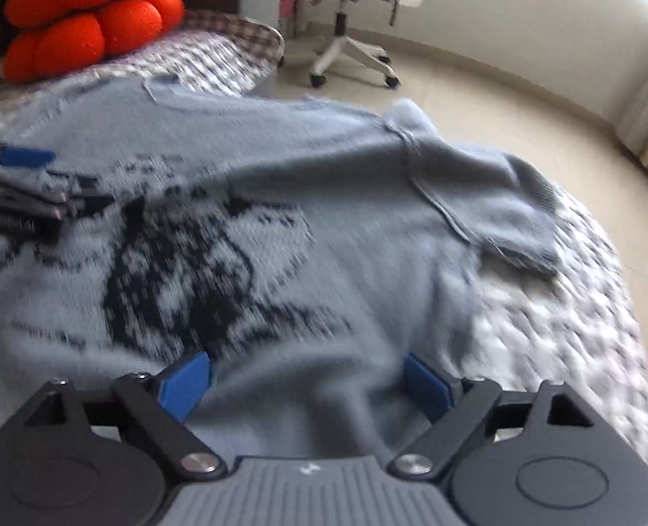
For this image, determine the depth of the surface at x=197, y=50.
51.0 cm
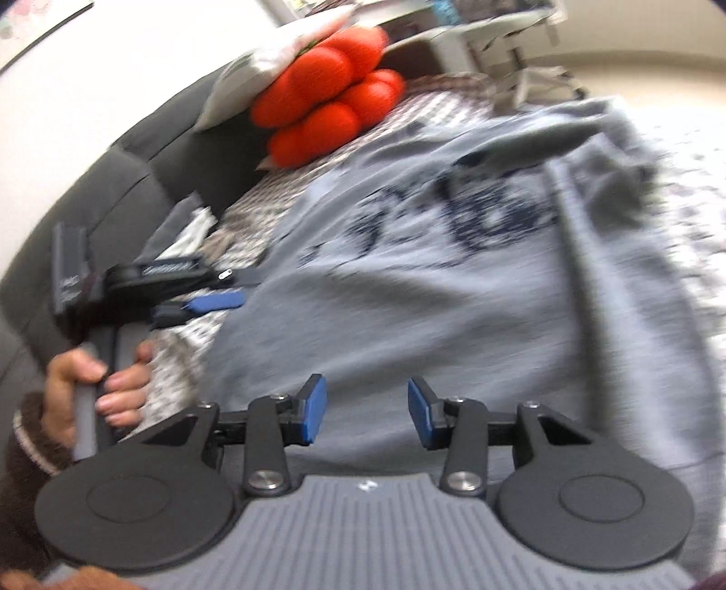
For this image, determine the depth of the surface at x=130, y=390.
20.5 cm
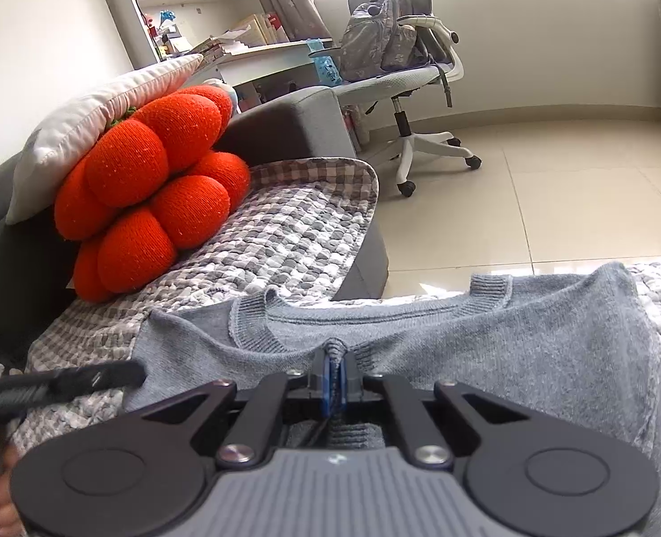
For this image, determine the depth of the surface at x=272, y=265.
39.7 cm
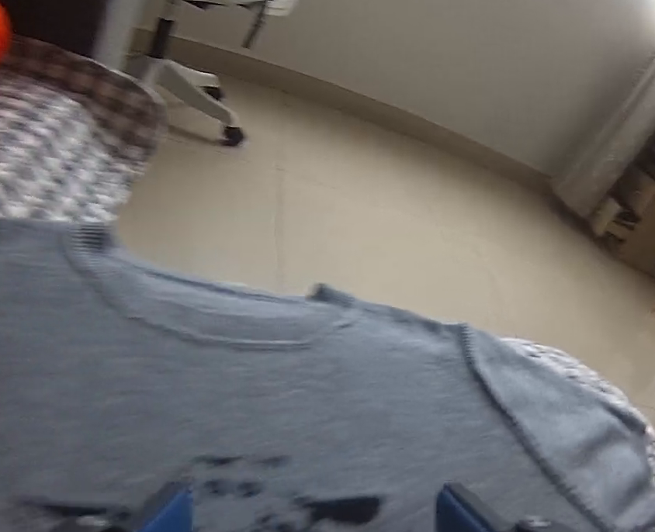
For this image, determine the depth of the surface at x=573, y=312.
158.9 cm
